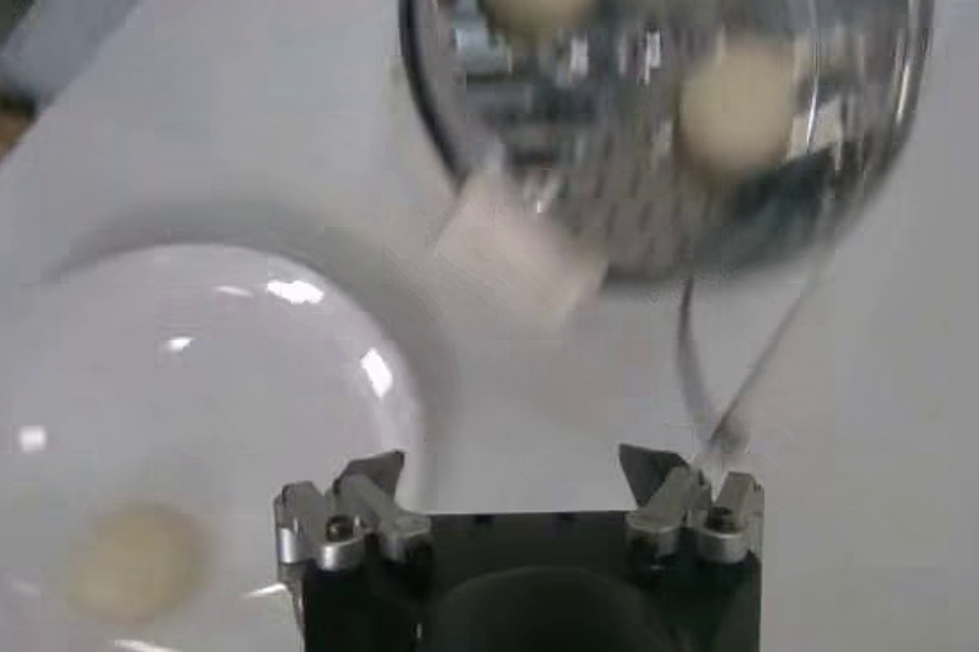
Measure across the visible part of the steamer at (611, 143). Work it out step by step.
Actual span ≈ 26.7 cm
Edge pixels: (433, 143), (905, 143)
Apparent span = 905 - 433 = 472 px
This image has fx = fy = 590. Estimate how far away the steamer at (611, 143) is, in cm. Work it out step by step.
Distance from the camera = focal length × actual span / apparent span = 590 × 26.7 / 472 = 33.4 cm
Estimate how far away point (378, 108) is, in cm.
46.2
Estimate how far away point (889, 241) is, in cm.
60.2
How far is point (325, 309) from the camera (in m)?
0.439
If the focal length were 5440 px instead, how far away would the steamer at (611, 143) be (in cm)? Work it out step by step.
Distance from the camera = focal length × actual span / apparent span = 5440 × 26.7 / 472 = 307.7 cm
